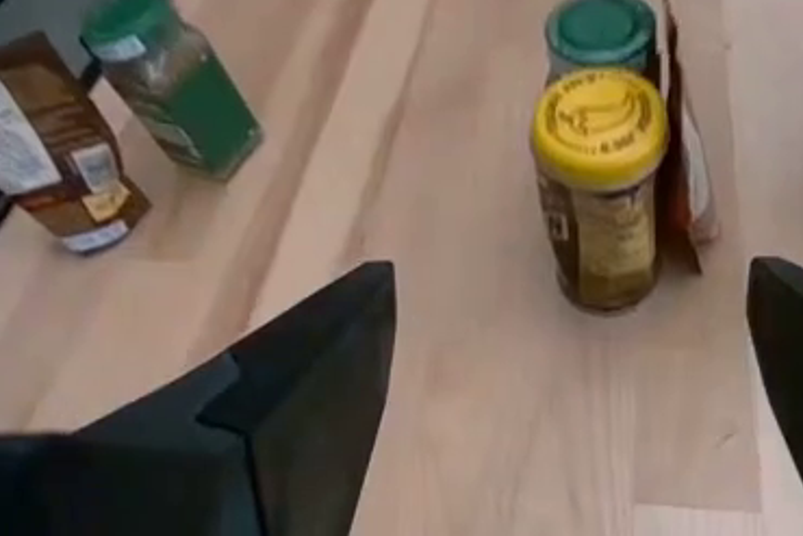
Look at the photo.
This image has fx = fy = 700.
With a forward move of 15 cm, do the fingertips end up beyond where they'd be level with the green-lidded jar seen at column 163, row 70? no
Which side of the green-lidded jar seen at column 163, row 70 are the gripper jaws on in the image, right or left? right
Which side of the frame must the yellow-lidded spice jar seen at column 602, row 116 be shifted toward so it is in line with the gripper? left
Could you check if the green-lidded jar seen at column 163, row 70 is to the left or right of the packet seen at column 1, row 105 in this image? right
